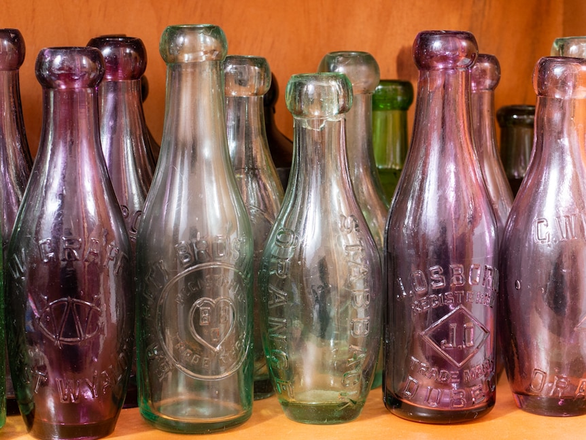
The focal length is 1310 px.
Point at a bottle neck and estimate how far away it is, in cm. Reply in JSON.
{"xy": [194, 111], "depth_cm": 73.7}
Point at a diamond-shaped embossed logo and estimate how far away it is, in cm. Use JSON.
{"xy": [457, 336], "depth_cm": 75.4}
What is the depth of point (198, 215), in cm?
73.5
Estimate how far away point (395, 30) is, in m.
0.986
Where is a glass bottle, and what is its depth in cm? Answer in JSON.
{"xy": [194, 252], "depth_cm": 73.1}
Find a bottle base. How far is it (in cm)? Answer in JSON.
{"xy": [193, 421], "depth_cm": 73.0}
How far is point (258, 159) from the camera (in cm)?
81.4
